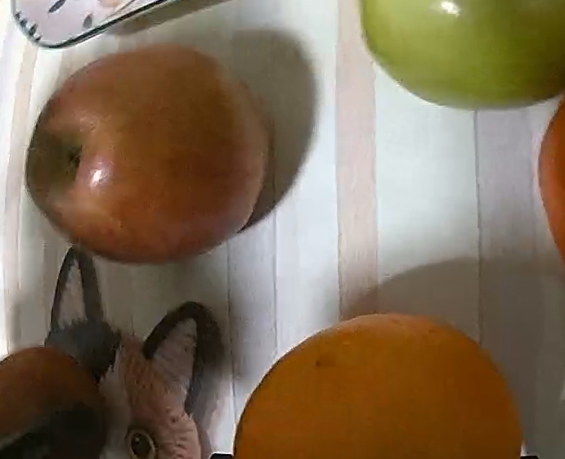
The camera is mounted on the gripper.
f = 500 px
The spot at (496, 294) appears at a camera distance of 4.9 inches.
The segment joining the bright orange at (376, 452) and the spot at (365, 49) has a length of 4.6 inches.
Looking through the camera, the bright orange at (376, 452) is about 3.0 inches away.
